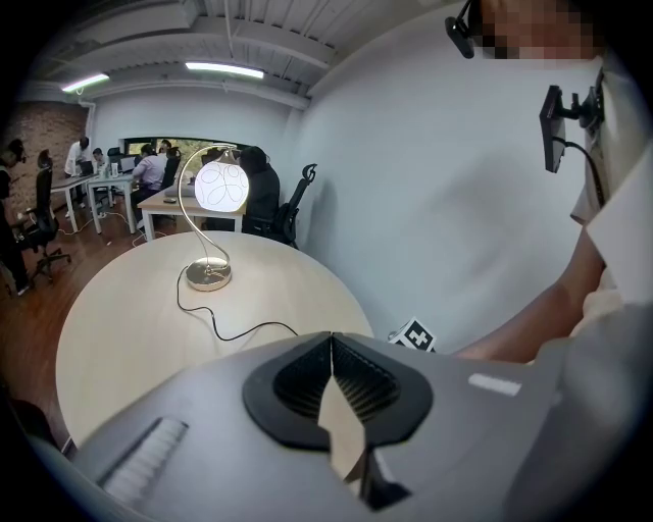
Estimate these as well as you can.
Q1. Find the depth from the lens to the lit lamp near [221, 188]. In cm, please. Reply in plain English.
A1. About 27.4 cm.

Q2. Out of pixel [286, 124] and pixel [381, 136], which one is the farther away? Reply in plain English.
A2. Pixel [286, 124], I'd say.

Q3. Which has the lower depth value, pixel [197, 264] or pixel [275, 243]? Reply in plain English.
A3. Should be pixel [197, 264].

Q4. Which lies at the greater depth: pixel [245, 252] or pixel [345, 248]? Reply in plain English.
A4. Farther: pixel [345, 248]

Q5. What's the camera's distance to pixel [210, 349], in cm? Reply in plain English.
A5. Close to 26.5 cm.

